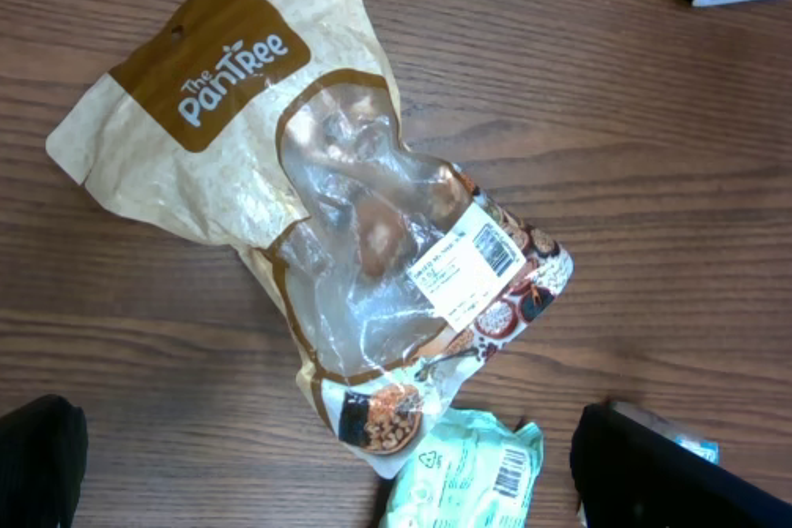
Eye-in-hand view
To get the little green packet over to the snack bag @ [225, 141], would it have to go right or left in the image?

left

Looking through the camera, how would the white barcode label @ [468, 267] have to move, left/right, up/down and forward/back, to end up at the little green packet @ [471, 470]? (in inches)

0.4 in to the right, then 4.1 in down, then 1.0 in forward

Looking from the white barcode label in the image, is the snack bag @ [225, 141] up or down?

up

